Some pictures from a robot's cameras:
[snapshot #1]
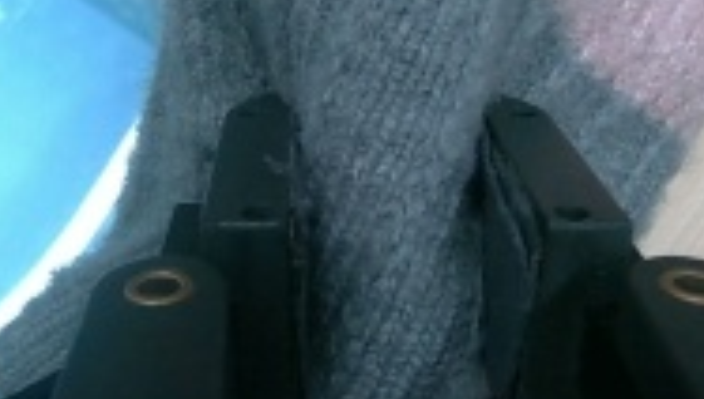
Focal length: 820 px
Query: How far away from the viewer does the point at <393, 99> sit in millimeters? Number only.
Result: 101
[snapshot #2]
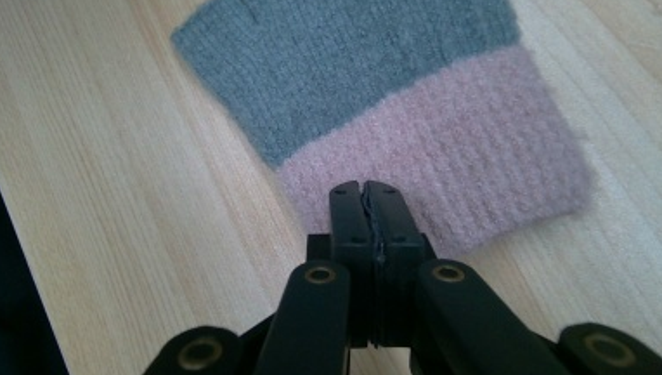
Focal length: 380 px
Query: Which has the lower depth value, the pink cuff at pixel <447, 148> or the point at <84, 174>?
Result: pink cuff at pixel <447, 148>
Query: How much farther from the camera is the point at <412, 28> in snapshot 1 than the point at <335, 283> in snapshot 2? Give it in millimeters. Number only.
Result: 34
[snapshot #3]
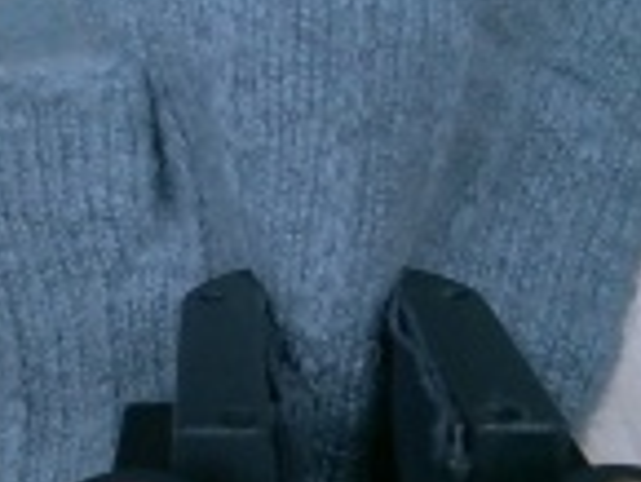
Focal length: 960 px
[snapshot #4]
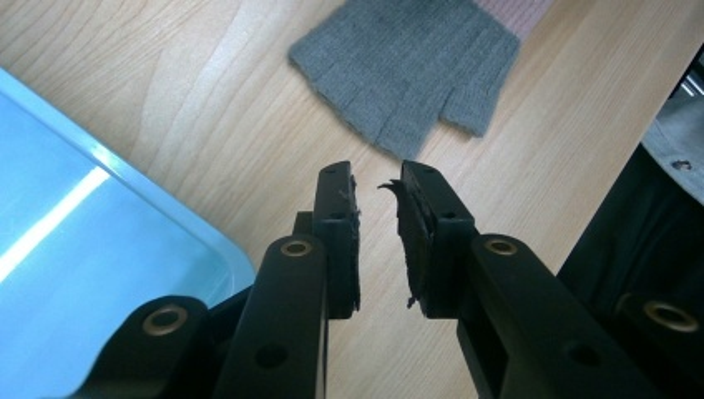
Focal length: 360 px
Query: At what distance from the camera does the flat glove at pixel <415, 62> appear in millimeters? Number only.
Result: 213
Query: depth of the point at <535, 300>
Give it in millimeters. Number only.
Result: 60
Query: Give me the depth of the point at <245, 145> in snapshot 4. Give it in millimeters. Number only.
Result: 193
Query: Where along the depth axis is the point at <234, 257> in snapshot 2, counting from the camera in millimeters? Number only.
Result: 129
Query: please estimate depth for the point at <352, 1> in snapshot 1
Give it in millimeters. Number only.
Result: 102
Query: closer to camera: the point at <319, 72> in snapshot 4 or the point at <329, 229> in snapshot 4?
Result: point at <329, 229> in snapshot 4
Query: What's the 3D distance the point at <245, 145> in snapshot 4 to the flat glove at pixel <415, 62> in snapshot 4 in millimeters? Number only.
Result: 111
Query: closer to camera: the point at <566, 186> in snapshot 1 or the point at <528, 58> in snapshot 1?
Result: point at <566, 186> in snapshot 1
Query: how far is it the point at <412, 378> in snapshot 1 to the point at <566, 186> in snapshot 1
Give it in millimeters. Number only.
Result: 30
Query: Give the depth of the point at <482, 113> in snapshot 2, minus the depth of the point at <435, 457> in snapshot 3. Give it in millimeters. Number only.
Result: 34
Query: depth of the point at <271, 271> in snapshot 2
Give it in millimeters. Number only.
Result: 127
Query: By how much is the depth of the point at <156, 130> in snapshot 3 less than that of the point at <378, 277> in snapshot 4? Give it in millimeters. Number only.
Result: 92
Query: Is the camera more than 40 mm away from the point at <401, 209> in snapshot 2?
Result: yep
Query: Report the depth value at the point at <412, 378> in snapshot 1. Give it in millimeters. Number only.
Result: 98
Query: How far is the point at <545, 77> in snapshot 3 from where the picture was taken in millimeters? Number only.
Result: 126
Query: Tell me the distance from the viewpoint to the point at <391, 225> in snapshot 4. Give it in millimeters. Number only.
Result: 204
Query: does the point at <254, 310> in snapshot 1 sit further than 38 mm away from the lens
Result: yep
